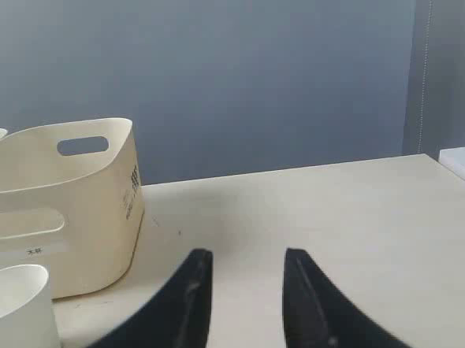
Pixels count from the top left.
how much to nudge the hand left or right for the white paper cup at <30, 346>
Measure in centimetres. 17.3 cm to the left.
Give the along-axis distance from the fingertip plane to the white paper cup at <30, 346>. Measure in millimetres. Approx. 143 mm.
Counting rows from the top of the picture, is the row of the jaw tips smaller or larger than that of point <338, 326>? Smaller.
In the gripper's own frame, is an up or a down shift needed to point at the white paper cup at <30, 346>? Down.
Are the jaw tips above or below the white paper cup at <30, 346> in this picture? Above.
